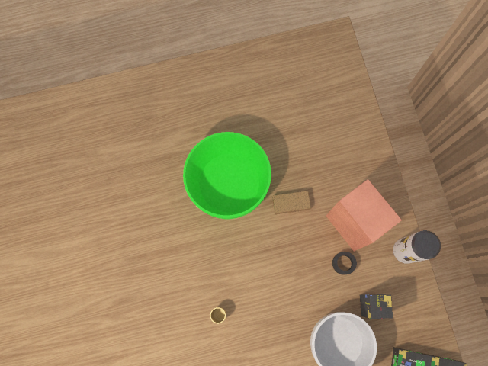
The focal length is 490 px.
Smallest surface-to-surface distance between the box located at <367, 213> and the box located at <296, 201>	4 centimetres
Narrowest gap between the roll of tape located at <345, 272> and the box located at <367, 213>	1 centimetre
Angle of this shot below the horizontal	77 degrees
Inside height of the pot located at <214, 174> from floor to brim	8 centimetres
